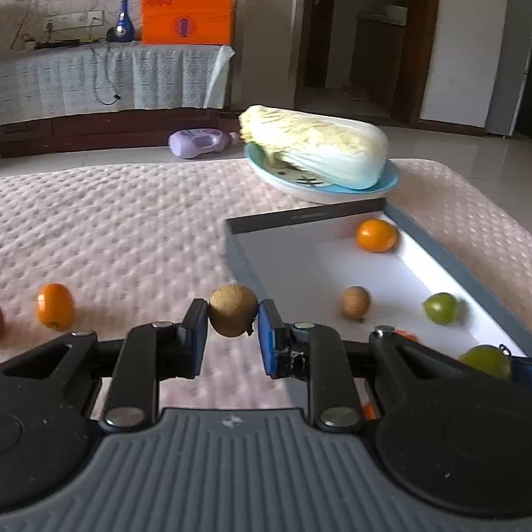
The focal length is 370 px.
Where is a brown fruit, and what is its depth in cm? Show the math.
Position in the image: (233, 312)
Opposite edges: (230, 336), (235, 284)
Size in pixels = √((235 - 230)² + (336 - 284)²) = 52 px
Actual size ≈ 2.1 cm
Distance from the camera = focal length · actual size / size in pixels = 370 · 2.1 / 52 = 14.9 cm
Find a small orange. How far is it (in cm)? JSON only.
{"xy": [53, 299], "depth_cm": 23.7}
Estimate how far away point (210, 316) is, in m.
0.14
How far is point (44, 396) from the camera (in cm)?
6.1
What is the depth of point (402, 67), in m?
2.43
